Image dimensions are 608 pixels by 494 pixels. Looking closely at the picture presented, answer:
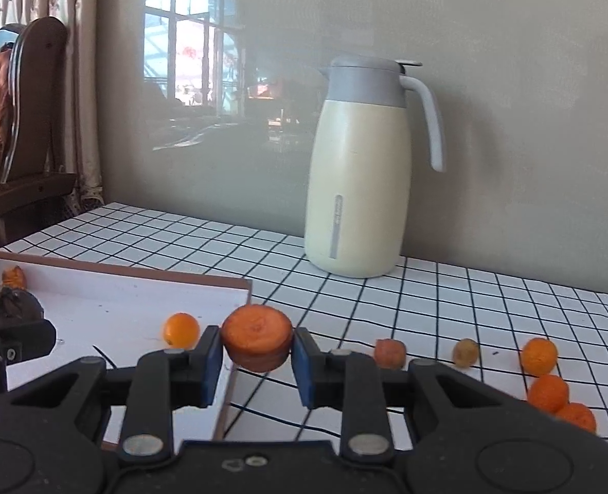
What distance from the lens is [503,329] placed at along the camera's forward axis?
390mm

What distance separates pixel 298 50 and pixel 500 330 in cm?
48.5

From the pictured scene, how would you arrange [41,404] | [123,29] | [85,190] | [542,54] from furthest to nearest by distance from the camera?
[85,190] > [123,29] > [542,54] > [41,404]

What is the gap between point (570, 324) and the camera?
0.40 m

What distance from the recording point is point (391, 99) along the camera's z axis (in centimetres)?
42.0

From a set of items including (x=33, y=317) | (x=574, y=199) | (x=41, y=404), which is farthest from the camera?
(x=574, y=199)

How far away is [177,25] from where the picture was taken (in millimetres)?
585

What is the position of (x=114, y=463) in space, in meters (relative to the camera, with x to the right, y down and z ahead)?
(-0.029, 0.035, 0.049)

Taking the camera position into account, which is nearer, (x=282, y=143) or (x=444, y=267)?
(x=444, y=267)

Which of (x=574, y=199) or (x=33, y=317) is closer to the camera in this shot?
(x=33, y=317)

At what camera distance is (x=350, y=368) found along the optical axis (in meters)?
0.09

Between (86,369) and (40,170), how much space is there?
0.74 m

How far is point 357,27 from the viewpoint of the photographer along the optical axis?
50.9cm

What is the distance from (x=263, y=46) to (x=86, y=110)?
1.275 feet

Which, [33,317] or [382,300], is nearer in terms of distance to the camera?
[33,317]

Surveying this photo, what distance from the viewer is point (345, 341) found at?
1.184 ft

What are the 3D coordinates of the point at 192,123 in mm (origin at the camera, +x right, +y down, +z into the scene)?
(-194, -221, 641)

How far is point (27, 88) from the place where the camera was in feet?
1.78

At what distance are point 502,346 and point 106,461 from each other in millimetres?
401

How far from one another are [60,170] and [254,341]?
766mm

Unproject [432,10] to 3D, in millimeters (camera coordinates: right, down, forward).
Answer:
(199, -342, 465)

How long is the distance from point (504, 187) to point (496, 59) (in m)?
0.19

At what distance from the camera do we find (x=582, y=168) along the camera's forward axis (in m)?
0.47
